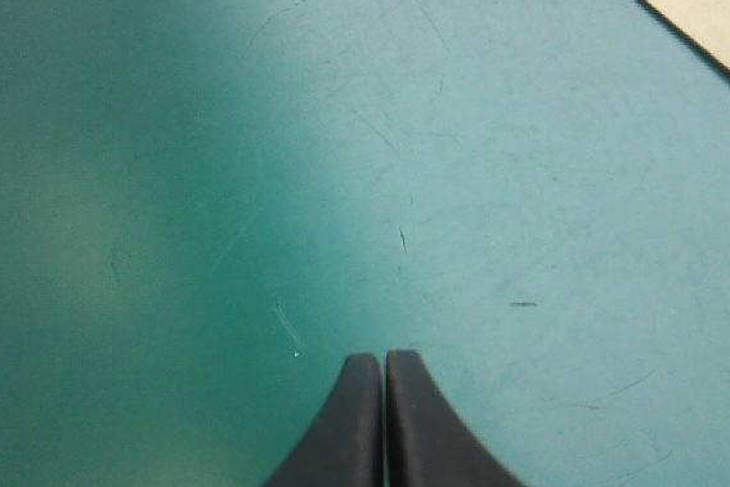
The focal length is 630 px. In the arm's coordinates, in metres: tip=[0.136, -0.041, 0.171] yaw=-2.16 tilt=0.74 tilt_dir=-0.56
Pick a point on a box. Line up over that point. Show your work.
Box: at (728, 8)
Spot straight below the gripper: (390, 438)
Offset right in the picture ≈ 0.143 m
Offset up in the picture ≈ 0.163 m
Picture right, in the arm's axes = (cos(yaw), sin(yaw)) = (cos(-2.16), sin(-2.16)) = (-0.556, -0.831)
Picture up, in the arm's axes = (-sin(yaw), cos(yaw)) = (0.831, -0.556)
Move = offset right × picture right + offset up × picture up = 0.143 × (-0.556, -0.831) + 0.163 × (0.831, -0.556) = (0.056, -0.209) m
Target = tip + move = (0.136, -0.041) + (0.056, -0.209) = (0.192, -0.250) m
Length of the move = √(0.056² + (-0.209)²) = 0.216 m
Already lined up (within 0.02 m)? 0.216 ≥ 0.02, so no
